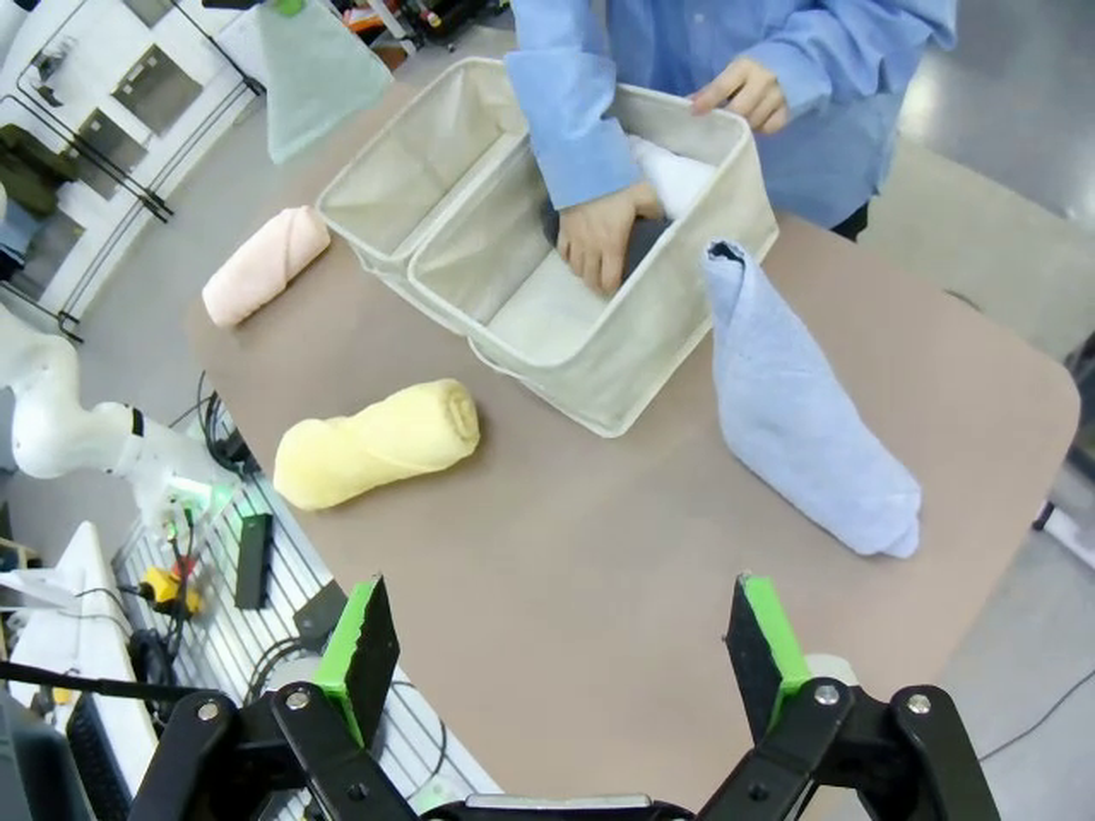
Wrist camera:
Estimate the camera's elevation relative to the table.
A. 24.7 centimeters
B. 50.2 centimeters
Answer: B
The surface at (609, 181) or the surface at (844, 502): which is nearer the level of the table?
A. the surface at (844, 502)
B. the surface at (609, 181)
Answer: A
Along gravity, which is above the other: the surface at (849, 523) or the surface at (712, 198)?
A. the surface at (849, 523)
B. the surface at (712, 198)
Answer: B
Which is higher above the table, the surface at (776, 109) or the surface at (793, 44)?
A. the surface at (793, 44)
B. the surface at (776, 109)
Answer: A
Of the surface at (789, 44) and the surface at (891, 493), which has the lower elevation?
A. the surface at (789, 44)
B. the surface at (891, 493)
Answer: B
